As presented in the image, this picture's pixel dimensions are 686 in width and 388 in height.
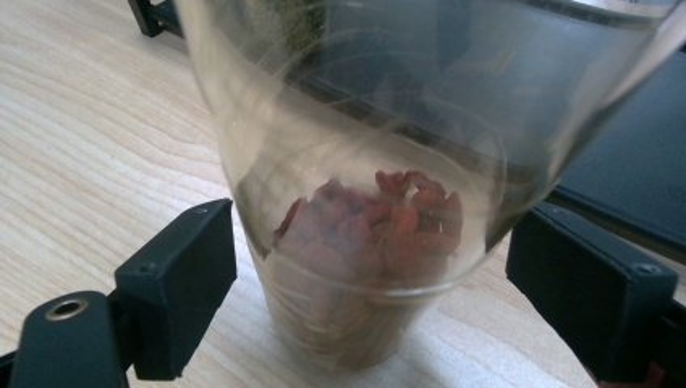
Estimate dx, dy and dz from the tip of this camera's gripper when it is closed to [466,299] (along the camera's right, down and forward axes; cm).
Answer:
(4.4, 3.7, 3.7)

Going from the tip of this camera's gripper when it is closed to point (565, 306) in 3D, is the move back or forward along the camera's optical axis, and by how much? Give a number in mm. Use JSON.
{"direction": "back", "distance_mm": 34}

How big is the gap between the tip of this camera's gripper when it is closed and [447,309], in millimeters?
63

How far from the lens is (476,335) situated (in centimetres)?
14.1

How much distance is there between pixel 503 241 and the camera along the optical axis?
0.166 meters

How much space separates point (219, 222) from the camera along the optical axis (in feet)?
0.281

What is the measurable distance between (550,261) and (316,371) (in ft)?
0.297

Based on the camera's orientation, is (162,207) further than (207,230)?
Yes

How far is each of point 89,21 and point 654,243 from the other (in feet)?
1.221

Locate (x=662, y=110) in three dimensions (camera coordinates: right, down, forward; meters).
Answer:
(0.195, -0.051, 0.212)

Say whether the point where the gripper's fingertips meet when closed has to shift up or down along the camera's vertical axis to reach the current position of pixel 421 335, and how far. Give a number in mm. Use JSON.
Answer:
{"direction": "down", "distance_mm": 48}

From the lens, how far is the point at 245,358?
131 mm

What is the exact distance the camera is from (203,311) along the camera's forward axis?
0.079 metres

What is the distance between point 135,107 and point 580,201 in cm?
24.3

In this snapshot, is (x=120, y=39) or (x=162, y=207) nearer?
(x=162, y=207)

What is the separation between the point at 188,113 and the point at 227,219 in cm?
13.7

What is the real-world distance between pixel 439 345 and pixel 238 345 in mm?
78

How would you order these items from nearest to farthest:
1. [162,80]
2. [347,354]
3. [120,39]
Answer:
[347,354] → [162,80] → [120,39]

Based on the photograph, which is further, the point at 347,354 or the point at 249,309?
the point at 249,309

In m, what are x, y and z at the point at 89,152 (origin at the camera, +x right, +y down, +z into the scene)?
(-0.132, -0.022, 0.183)

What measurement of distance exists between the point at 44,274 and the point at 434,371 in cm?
16.3

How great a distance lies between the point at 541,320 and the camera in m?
0.146

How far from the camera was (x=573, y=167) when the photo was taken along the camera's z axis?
0.598 ft

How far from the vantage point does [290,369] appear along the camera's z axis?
5.10 inches

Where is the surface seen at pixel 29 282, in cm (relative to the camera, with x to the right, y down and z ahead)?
(-12.7, 3.6, 14.2)

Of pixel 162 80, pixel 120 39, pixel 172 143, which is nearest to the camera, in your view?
pixel 172 143

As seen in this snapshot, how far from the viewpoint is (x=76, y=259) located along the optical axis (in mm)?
149
